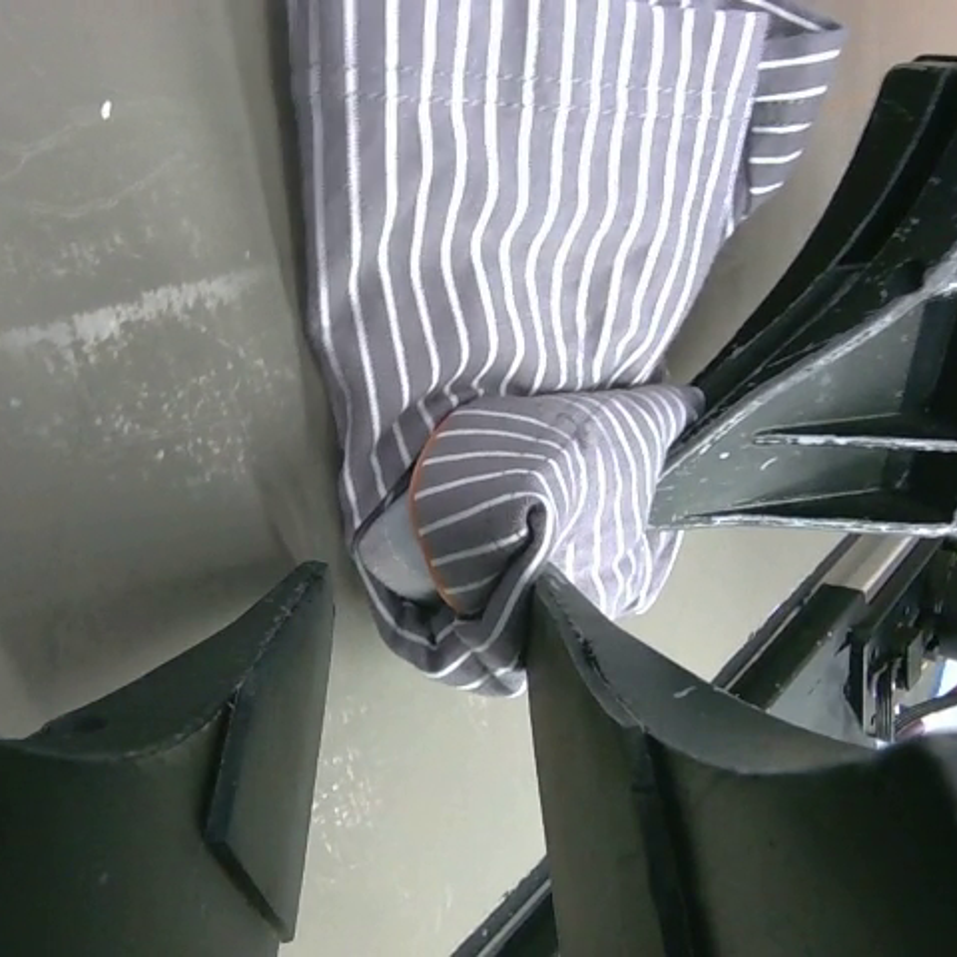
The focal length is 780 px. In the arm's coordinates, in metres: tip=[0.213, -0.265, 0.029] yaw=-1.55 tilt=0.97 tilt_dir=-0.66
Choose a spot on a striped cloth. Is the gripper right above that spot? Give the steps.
Striped cloth: pixel (531, 184)
Going straight down, the gripper lands at: (423, 579)
Gap right in the picture ≈ 0.022 m
Gap up in the picture ≈ 0.075 m
Picture right, in the arm's axes = (cos(yaw), sin(yaw)) = (cos(-1.55), sin(-1.55)) = (0.021, -1.000)
Picture up, in the arm's axes = (-sin(yaw), cos(yaw)) = (1.000, 0.021)
Move = gap right * picture right + gap up * picture up = 0.022 * (0.021, -1.000) + 0.075 * (1.000, 0.021) = (0.075, -0.020) m
New position = tip + move = (0.213, -0.265) + (0.075, -0.020) = (0.288, -0.285) m
Length of the move = sqrt(0.075^2 + (-0.020)^2) = 0.078 m
Lined up (within 0.02 m)? 0.078 >= 0.02, so no
